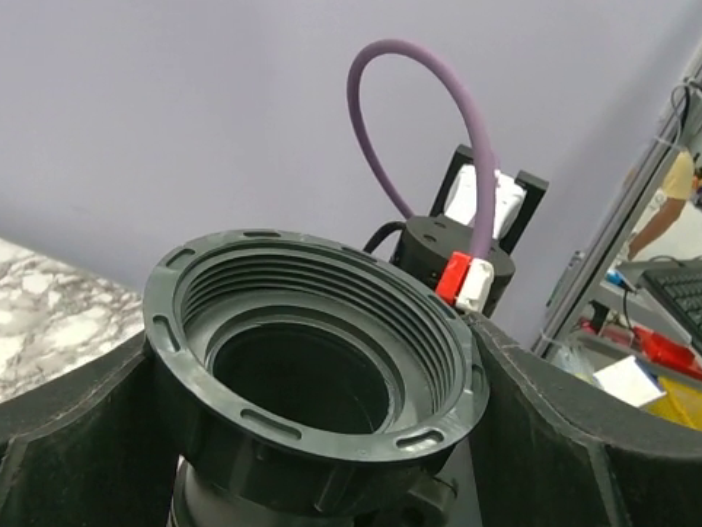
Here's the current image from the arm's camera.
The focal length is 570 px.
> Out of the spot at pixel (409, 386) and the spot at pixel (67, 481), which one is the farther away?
The spot at pixel (409, 386).
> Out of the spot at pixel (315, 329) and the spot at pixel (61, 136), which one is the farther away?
The spot at pixel (61, 136).
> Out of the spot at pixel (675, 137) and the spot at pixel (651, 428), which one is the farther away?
The spot at pixel (675, 137).
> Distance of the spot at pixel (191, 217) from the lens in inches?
36.1 inches.
